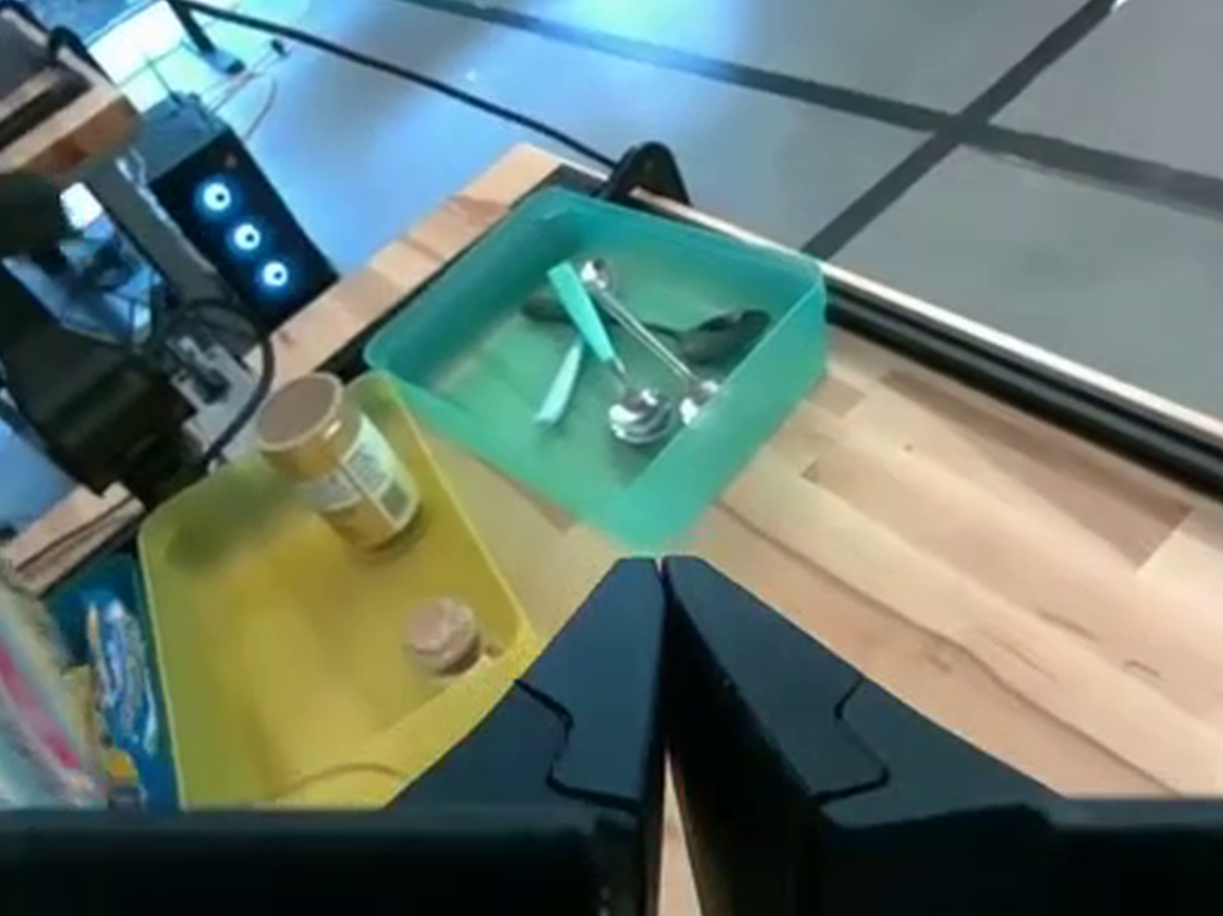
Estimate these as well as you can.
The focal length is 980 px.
A gripper closing on the small jar located at (326, 448) needs an opening of about 6 centimetres.
Along its longest axis, the small jar located at (326, 448) measures 11 centimetres.
In the real scene, the small jar located at (326, 448) and the yellow tray located at (311, 719) are separated by 15 centimetres, point to point.
Of the teal tray located at (464, 355) and the yellow tray located at (311, 719), nearest the camera position is the yellow tray.
The camera sees the small jar located at (326, 448) at a depth of 54 centimetres.
